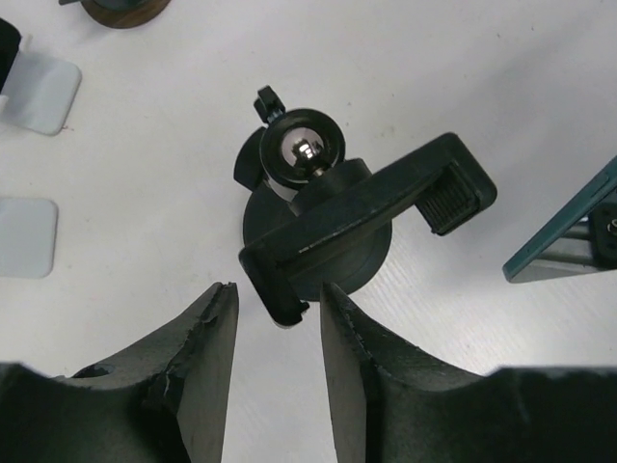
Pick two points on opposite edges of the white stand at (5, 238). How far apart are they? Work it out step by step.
Actual span ~ 6.7 cm
Edges: (1, 276), (11, 198)
Span in the image = sqrt((11 - 1)**2 + (276 - 198)**2) = 79 px
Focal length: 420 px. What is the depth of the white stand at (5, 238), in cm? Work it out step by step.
Depth = focal length * actual span / span in the image = 420 * 6.7 / 79 = 35.6 cm
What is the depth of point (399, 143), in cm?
32.5
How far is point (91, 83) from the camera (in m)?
0.36
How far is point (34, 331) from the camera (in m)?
0.35
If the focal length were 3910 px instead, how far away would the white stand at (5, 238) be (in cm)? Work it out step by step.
Depth = focal length * actual span / span in the image = 3910 * 6.7 / 79 = 331.6 cm
